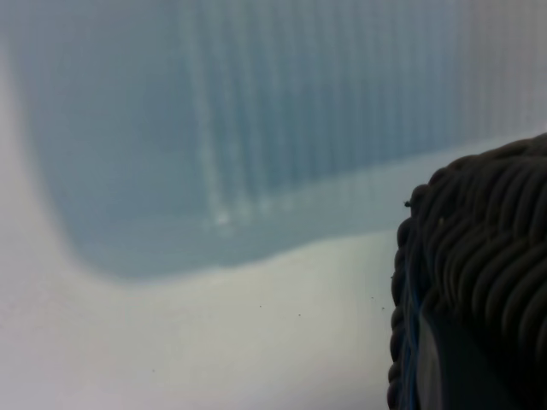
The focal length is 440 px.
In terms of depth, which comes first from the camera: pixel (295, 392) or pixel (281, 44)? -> pixel (281, 44)
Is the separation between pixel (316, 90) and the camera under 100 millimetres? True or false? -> false
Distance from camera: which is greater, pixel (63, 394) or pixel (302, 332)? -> pixel (302, 332)
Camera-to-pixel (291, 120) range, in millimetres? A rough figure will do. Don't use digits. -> two hundred thirty-three millimetres
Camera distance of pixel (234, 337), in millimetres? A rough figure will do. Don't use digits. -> two hundred sixty-five millimetres
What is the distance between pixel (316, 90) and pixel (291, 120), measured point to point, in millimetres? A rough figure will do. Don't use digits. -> twenty-one millimetres
